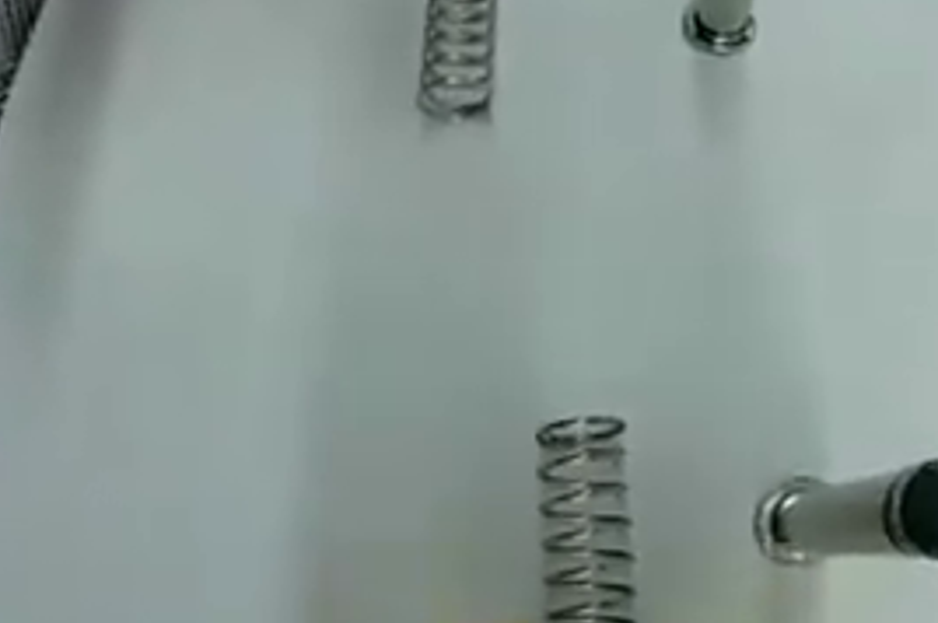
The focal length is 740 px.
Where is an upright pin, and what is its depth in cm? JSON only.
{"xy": [859, 512], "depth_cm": 9.0}
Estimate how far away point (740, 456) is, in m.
0.137
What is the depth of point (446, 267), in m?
0.149
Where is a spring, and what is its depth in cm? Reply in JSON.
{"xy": [589, 551], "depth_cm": 13.1}
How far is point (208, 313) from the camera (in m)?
0.145
